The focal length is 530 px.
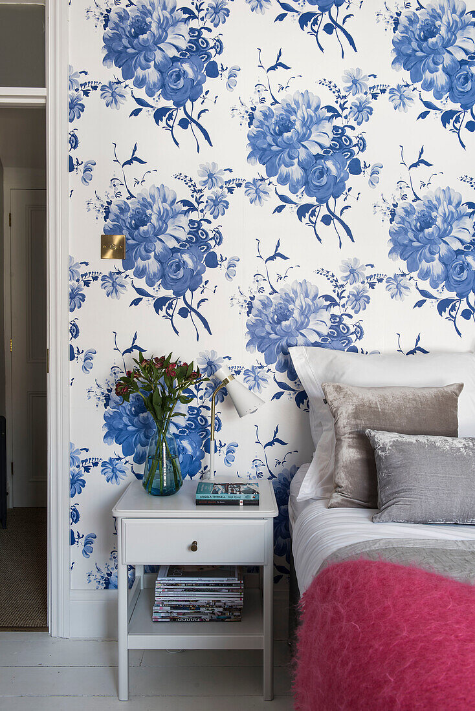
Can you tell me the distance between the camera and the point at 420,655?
2.65 ft

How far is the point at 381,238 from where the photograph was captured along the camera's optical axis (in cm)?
211

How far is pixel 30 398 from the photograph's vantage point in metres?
3.71

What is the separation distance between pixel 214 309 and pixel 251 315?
0.49 ft

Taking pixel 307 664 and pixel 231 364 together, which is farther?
pixel 231 364

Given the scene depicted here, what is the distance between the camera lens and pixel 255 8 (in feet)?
6.78

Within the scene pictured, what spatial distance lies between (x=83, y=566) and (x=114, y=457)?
45 centimetres

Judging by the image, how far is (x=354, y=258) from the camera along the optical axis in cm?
211

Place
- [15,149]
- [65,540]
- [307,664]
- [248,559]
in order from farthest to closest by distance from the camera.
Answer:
[15,149] → [65,540] → [248,559] → [307,664]

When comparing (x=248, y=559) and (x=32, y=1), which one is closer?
(x=248, y=559)

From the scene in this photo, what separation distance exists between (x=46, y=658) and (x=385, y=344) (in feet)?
5.70

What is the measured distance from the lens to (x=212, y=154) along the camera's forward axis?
2.08 metres

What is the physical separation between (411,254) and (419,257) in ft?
0.11

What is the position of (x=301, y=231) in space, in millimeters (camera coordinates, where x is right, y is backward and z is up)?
(251, -2098, 491)

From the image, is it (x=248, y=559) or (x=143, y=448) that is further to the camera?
(x=143, y=448)

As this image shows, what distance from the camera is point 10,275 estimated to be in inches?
145

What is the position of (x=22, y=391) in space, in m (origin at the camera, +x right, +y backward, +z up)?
(-1.50, -3.72, -0.25)

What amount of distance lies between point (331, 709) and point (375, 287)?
1540mm

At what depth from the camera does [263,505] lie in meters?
1.81

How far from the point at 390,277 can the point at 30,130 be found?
260 cm

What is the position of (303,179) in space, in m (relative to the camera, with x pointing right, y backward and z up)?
(0.26, -2.09, 0.69)

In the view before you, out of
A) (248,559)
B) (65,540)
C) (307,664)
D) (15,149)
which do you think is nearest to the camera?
(307,664)

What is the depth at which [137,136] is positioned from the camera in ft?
6.82
